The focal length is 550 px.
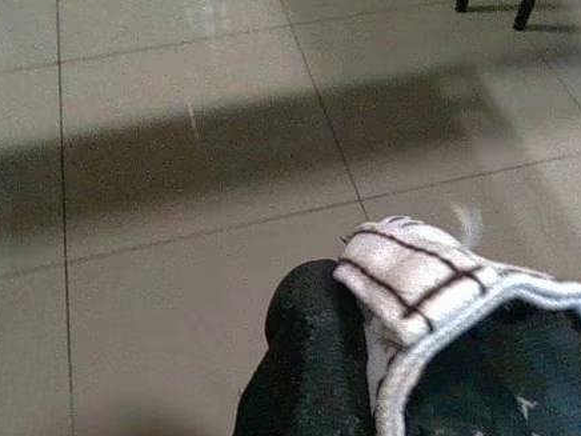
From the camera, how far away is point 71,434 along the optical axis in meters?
0.81

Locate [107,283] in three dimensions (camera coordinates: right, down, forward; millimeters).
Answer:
(-313, 112, 928)

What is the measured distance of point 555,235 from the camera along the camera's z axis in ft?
3.10

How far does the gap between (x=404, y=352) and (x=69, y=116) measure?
117.4cm

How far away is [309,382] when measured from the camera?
0.06 m

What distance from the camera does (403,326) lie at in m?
0.06

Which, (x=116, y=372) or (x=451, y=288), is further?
(x=116, y=372)

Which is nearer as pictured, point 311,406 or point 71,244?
point 311,406

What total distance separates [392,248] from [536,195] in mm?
1014

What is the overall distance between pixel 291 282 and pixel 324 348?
19 mm

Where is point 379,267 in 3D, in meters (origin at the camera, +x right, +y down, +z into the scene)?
(0.012, 0.007, 0.074)

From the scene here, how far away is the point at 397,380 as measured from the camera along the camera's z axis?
0.194 feet

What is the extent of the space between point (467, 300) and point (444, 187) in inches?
38.54

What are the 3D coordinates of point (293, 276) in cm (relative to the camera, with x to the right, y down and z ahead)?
(0.0, 0.9, 8.3)

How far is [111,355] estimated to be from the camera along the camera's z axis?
0.87m

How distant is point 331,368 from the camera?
0.06m

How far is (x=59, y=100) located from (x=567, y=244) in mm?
1033

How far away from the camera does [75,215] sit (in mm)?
996

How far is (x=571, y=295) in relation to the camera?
0.07 m

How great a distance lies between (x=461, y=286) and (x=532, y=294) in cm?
1.0

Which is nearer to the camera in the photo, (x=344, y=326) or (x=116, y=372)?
(x=344, y=326)
